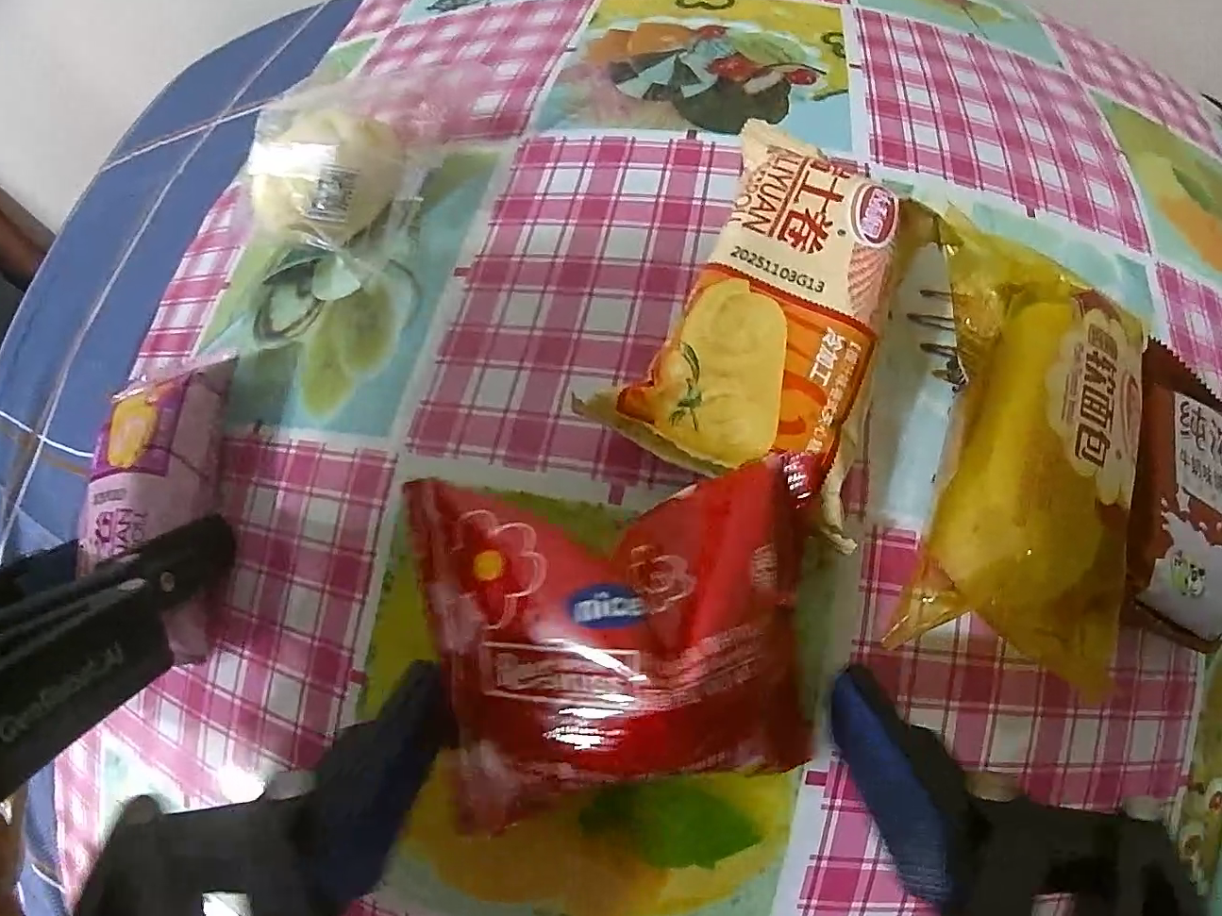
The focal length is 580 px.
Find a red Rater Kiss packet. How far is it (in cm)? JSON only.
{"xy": [647, 659], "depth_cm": 9.5}
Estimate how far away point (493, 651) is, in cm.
9.9
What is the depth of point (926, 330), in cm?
14.4
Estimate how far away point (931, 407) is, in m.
0.138
